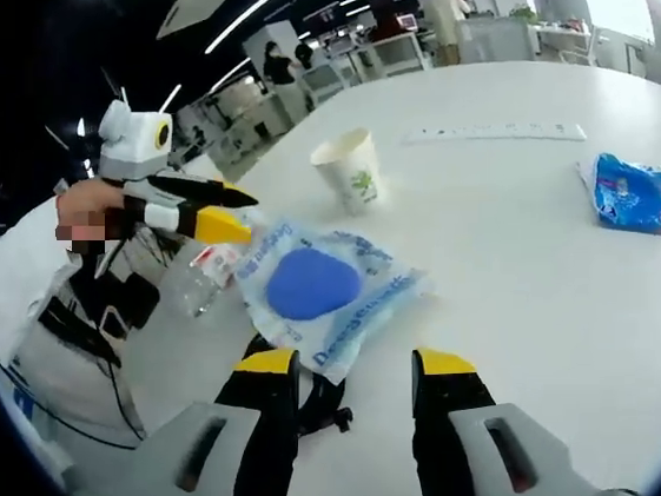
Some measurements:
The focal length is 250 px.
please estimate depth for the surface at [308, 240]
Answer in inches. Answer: 11.3in
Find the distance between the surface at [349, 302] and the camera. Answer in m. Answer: 0.191m
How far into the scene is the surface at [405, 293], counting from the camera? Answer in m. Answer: 0.154m
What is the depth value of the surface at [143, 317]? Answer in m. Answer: 0.381m
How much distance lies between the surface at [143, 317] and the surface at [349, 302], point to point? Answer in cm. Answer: 44.6cm
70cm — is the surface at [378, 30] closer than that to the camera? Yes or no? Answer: no
